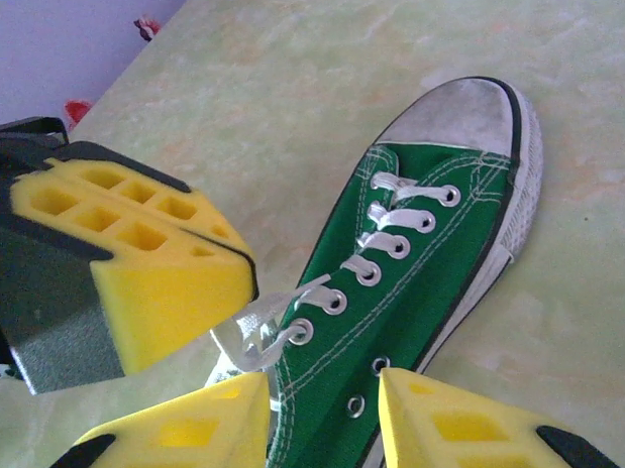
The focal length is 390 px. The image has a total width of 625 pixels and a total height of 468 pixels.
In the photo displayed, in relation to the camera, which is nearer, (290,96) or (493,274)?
(493,274)

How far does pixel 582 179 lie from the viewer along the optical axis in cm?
18.1

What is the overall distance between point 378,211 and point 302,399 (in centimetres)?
8.6

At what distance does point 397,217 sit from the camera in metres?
0.16

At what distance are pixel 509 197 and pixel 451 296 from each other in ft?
0.16

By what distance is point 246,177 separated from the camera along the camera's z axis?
0.30 metres

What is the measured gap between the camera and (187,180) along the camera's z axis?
0.34m

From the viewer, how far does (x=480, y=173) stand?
165 mm

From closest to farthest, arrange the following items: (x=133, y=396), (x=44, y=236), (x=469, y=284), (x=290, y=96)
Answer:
(x=44, y=236) < (x=469, y=284) < (x=133, y=396) < (x=290, y=96)

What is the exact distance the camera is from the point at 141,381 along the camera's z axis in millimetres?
248

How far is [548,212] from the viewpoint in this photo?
0.595ft

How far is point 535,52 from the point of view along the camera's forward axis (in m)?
0.23

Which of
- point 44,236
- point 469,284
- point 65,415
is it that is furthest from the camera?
point 65,415

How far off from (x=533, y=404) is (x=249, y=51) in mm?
391

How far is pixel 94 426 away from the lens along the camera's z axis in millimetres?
248

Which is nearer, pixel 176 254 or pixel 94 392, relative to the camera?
pixel 176 254

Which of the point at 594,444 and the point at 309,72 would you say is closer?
the point at 594,444

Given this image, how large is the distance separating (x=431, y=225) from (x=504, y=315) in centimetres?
5.2

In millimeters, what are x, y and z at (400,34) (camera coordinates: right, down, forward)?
(68, -154, 301)

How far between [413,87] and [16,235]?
0.24 meters

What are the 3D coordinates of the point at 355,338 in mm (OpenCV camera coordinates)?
(16, 39, 145)

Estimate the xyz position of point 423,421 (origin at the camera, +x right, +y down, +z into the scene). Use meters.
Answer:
(0.019, 0.032, 0.066)

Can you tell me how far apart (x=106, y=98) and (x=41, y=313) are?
53.6 centimetres
